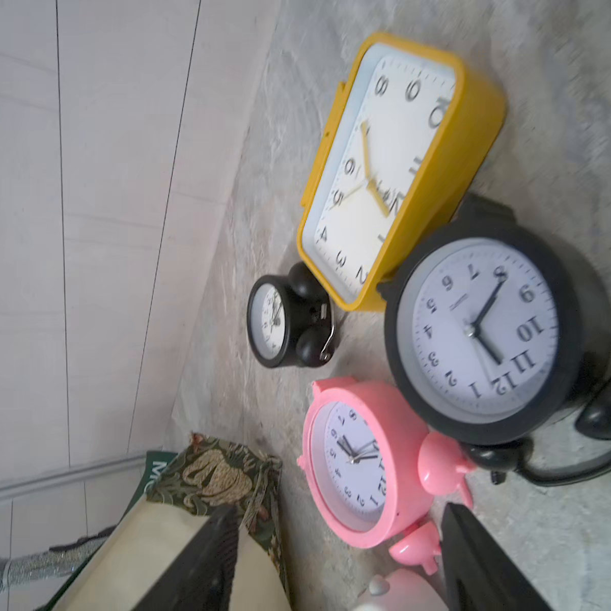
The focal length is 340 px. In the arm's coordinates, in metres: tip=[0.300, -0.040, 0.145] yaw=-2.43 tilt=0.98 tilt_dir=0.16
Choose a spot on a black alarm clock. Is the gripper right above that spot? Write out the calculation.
Black alarm clock: pixel (289, 306)
Where the gripper would land: (513, 440)
Error right in the picture ≈ -0.186 m
Error up in the picture ≈ 0.059 m
Picture right, in the arm's axes = (cos(yaw), sin(yaw)) = (cos(-2.43), sin(-2.43)) = (-0.757, -0.653)
Picture up, in the arm's axes = (-sin(yaw), cos(yaw)) = (0.653, -0.757)
Move = error right × picture right + error up × picture up = -0.186 × (-0.757, -0.653) + 0.059 × (0.653, -0.757) = (0.179, 0.077) m
Target = tip + move = (0.300, -0.040) + (0.179, 0.077) = (0.479, 0.037) m
Distance to move = √(0.179² + 0.077²) = 0.195 m
Lined up (within 0.02 m)? 0.195 ≥ 0.02, so no
